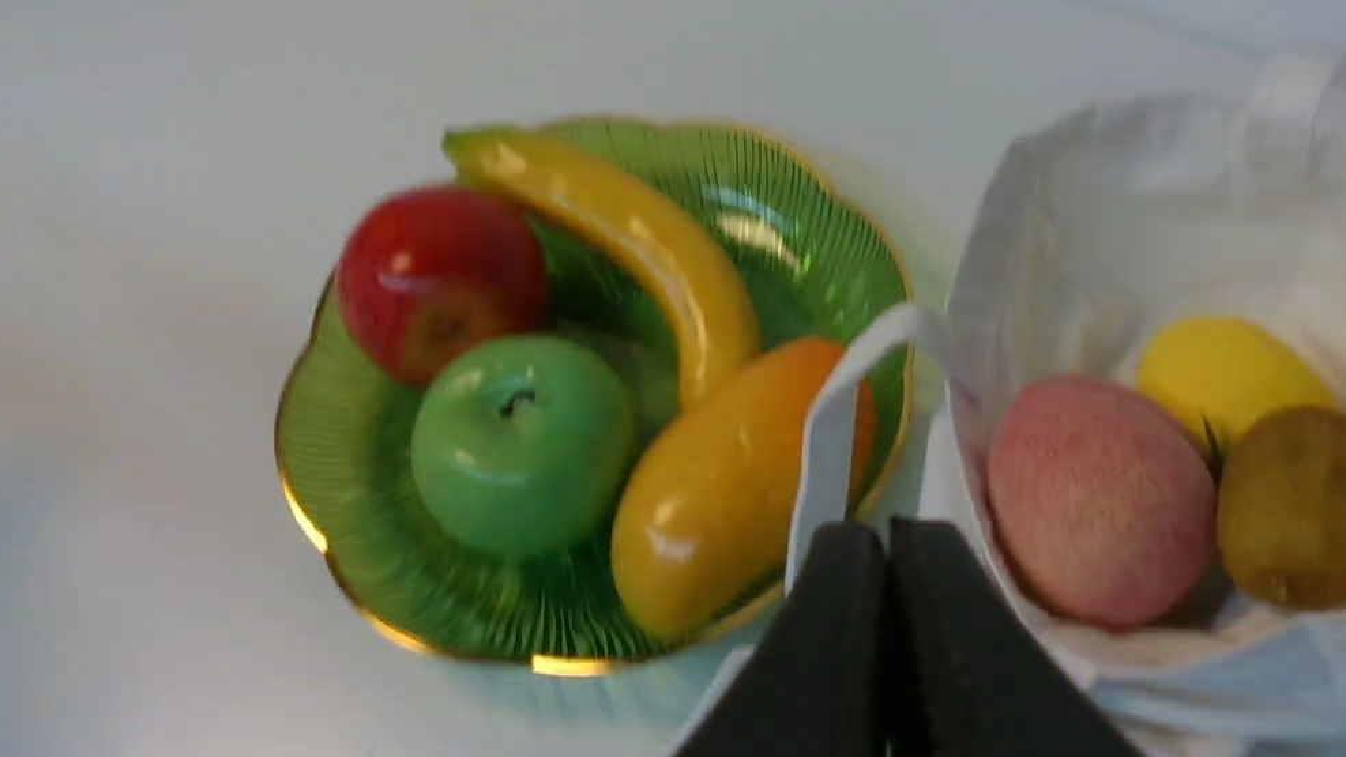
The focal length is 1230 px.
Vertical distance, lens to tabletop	436mm
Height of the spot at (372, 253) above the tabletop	76mm
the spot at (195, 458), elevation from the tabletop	0mm
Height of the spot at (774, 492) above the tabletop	50mm
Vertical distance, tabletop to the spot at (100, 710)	0mm
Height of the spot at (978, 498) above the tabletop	64mm
